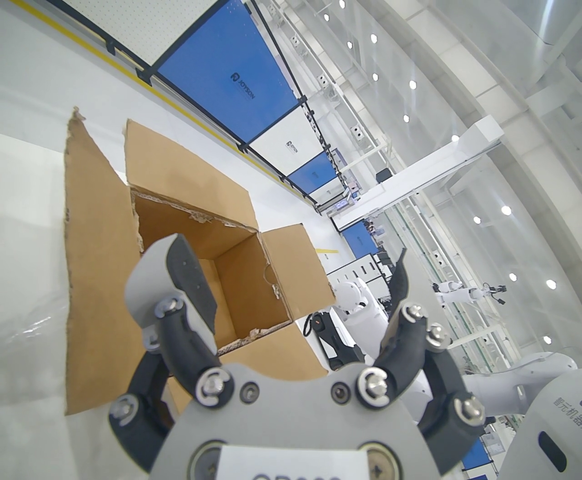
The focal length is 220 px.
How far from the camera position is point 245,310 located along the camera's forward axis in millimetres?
504

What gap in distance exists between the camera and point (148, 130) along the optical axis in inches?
13.02

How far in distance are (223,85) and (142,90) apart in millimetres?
771

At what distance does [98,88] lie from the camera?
4.251 ft

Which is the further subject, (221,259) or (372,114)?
(372,114)

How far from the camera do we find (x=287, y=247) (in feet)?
1.748

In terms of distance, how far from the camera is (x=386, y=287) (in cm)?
290.4

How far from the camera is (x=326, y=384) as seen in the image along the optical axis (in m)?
0.060

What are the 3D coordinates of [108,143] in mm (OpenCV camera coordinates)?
(-1085, -550, 1185)

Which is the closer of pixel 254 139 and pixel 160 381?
pixel 160 381

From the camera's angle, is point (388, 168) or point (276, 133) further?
point (388, 168)

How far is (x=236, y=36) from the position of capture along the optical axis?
71.25 inches

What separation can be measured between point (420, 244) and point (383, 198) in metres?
2.112

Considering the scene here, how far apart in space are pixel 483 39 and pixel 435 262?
5335 millimetres

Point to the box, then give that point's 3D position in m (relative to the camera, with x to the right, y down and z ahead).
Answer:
(195, 181), at (-0.183, -0.106, 0.387)

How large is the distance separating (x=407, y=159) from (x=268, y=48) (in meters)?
5.077

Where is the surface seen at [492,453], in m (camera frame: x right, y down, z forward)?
(4.040, 4.450, 3.856)

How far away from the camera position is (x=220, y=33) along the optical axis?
5.718ft
